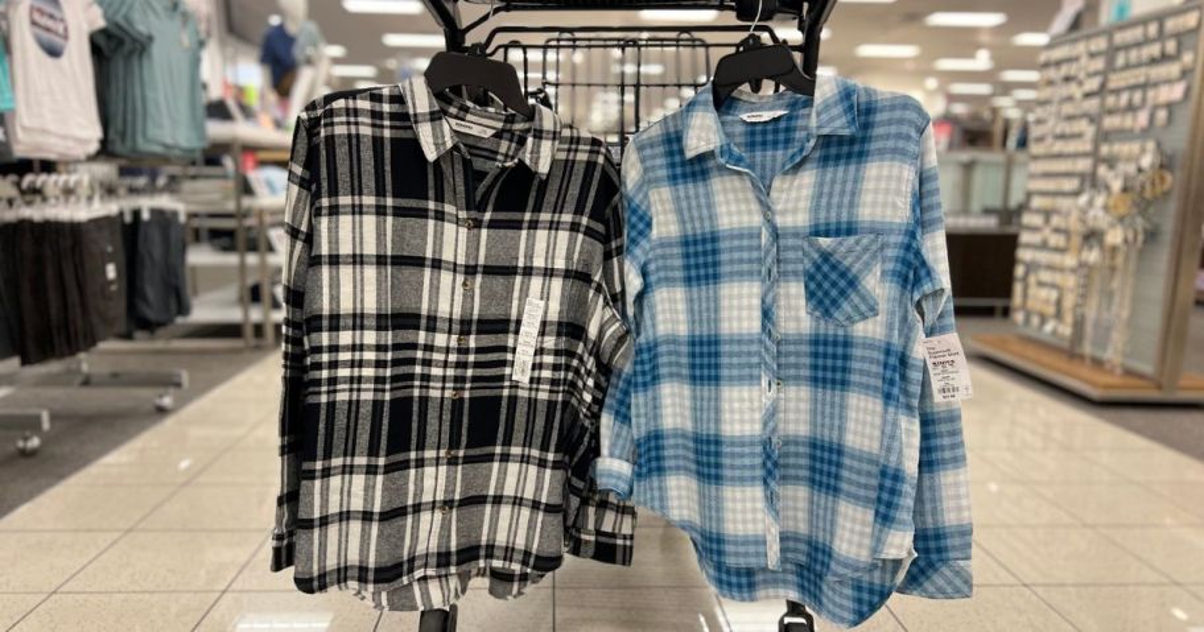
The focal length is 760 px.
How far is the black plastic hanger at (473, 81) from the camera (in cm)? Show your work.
Edge pixels: (422, 75), (527, 101)
True span ≈ 19.2 cm
Span in the image = √((527 − 422)² + (101 − 75)²) = 108 px
Depth = focal length × true span / span in the image = 760 × 19.2 / 108 = 135.1 cm
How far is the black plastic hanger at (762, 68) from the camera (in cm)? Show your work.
Edge pixels: (712, 92), (814, 79)
True span ≈ 18.8 cm
Span in the image = √((814 − 712)² + (92 − 79)²) = 103 px
Depth = focal length × true span / span in the image = 760 × 18.8 / 103 = 138.7 cm
